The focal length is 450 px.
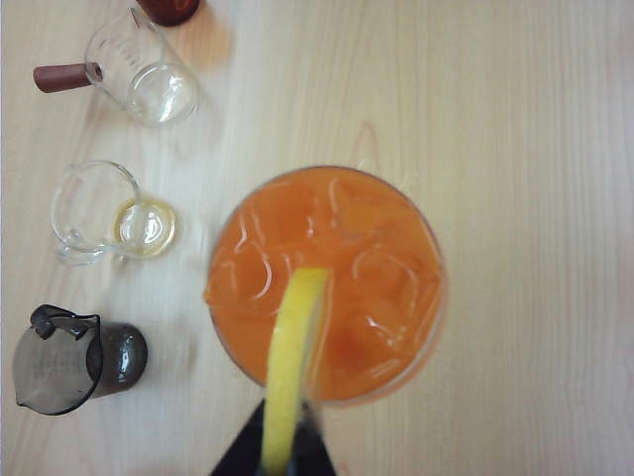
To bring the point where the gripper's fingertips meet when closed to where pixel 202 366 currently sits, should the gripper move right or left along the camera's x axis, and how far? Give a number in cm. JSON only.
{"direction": "left", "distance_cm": 7.8}

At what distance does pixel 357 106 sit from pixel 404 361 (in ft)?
0.879

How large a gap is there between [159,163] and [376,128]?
6.76 inches

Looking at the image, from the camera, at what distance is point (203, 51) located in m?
0.371

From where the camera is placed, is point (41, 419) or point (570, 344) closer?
point (570, 344)

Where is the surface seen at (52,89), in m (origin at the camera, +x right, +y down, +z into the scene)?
(-0.204, -0.112, 0.337)

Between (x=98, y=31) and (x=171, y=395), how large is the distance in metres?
0.303

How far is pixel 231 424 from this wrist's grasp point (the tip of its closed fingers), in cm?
24.0

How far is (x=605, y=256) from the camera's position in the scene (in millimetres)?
303

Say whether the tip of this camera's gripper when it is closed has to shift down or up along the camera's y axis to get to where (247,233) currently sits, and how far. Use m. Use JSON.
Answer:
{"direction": "up", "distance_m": 0.039}

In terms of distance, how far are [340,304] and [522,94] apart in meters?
0.286

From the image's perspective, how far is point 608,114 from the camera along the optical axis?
320 millimetres

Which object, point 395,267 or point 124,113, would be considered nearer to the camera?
point 395,267

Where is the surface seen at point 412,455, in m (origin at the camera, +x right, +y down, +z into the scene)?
(0.056, 0.140, 0.293)

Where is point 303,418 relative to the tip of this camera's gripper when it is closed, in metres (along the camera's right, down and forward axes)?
(0.005, -0.003, -0.007)

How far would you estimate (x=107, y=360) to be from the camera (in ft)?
0.924

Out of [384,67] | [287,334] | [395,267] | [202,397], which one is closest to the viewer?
[287,334]

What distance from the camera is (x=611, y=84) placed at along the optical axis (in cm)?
32.4

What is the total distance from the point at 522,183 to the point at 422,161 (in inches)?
2.80

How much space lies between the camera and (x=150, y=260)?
341mm

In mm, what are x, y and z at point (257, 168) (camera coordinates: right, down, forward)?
(-53, -55, 345)

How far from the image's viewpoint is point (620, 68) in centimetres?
32.5

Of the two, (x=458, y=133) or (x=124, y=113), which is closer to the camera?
(x=458, y=133)

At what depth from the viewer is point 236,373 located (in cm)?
31.7

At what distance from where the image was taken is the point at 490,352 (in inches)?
11.80

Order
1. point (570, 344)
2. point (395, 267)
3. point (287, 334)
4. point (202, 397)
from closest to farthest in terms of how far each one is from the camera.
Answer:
point (287, 334) → point (395, 267) → point (570, 344) → point (202, 397)

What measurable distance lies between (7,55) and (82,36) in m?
0.072
